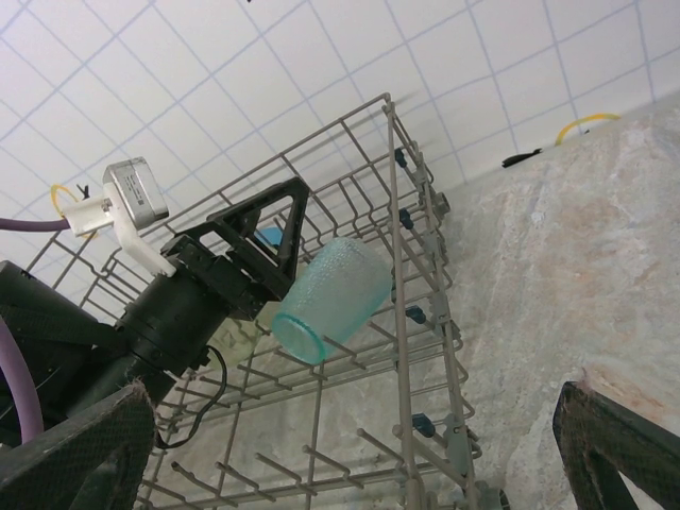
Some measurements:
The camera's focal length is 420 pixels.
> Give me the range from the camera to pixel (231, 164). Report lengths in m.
0.58
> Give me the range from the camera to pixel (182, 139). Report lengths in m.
0.56
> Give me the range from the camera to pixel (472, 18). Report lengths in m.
0.44
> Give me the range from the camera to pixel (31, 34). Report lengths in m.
0.48
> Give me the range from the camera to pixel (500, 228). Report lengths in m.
0.46
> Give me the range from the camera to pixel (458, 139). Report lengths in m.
0.53
